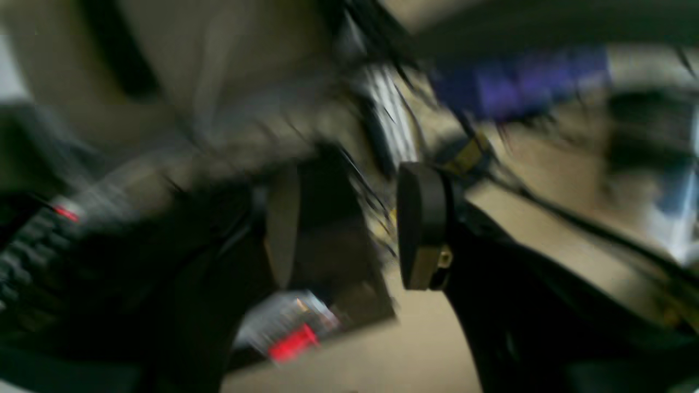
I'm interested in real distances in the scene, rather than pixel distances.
The vector from the spot at pixel (433,206) to the spot at pixel (430,254) has a length of 1.4 centimetres.
From the lens, the spot at pixel (433,274) is about 8.9 centimetres away.
The distance between the lens and the spot at pixel (433,206) is 8.4 centimetres.
The camera is separated from the spot at pixel (430,254) by 8.5 centimetres.
